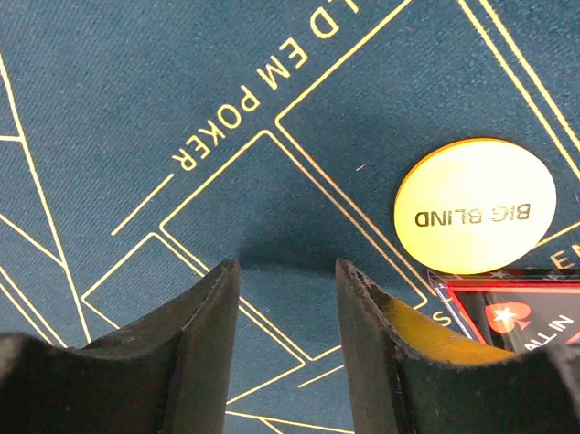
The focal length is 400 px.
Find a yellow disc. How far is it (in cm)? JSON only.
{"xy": [477, 194], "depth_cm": 12.3}
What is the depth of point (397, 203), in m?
0.13
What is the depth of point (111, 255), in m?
0.16
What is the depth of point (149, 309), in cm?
17.6
